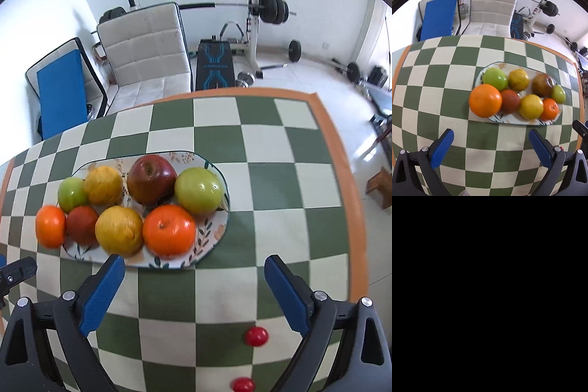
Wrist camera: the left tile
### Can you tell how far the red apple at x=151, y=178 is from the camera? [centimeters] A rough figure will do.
20 cm

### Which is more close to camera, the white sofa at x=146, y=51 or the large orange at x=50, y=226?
the large orange

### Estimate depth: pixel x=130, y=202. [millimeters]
257 mm

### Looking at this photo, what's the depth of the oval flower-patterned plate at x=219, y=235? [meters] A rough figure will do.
0.21 m

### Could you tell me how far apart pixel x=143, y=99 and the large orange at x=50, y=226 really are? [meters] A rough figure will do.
0.76 m

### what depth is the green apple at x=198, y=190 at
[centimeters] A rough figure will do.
20 cm

